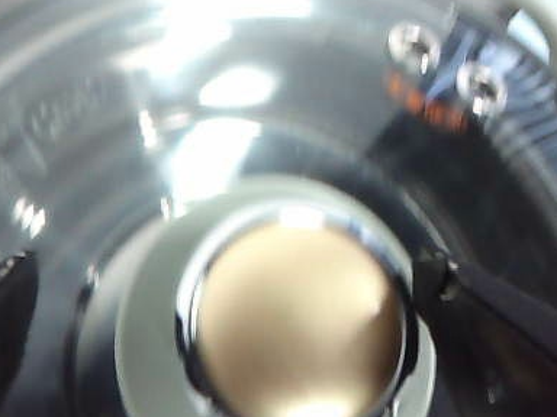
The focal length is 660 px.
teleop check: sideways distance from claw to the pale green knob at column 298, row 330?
1.3cm to the right.
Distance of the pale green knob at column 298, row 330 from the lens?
Roughly 12.3cm.
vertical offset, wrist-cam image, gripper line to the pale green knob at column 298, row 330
0.6cm down.
